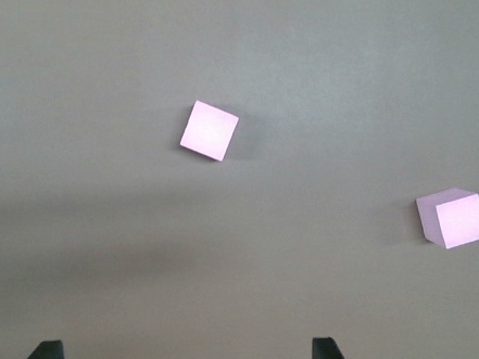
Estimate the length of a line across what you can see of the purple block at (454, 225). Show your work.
Real span ≈ 8.0 cm
Edges: (445, 190), (459, 245)
Span in the image = √((459 - 445)² + (245 - 190)²) = 57 px
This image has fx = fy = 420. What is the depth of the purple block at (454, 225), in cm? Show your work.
Depth = focal length · real span / span in the image = 420 · 8.0 / 57 = 58.9 cm
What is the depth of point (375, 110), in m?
0.60
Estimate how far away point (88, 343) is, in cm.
64.5
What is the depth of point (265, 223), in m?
0.62
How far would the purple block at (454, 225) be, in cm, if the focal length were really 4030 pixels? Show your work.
Depth = focal length · real span / span in the image = 4030 · 8.0 / 57 = 565.6 cm
